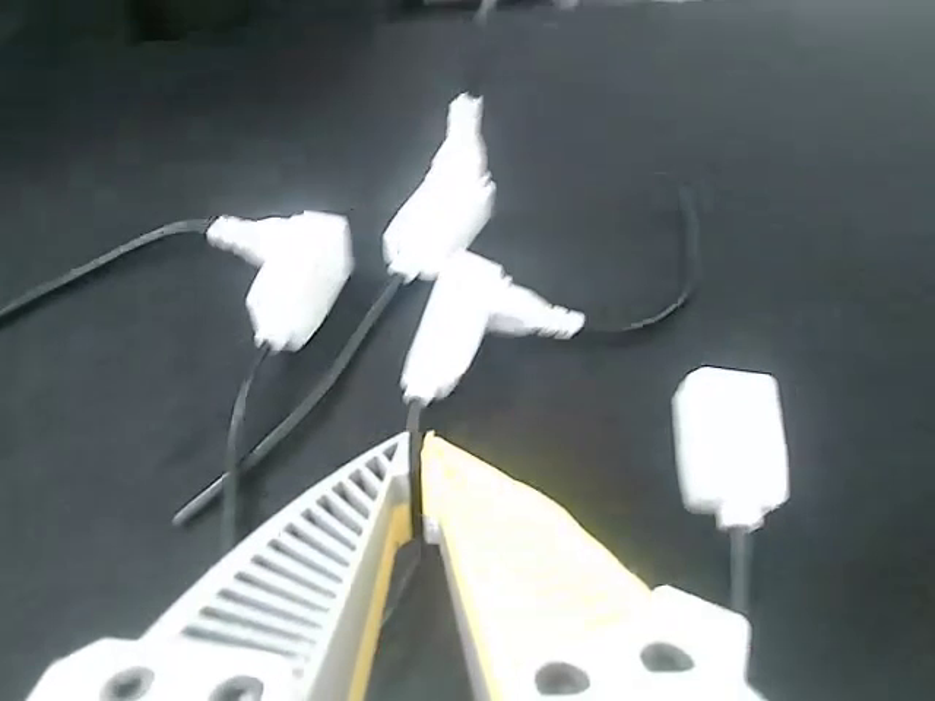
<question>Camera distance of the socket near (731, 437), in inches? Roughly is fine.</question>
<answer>Close to 9in.</answer>
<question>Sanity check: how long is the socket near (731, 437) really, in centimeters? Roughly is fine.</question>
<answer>Looks like 6cm.</answer>
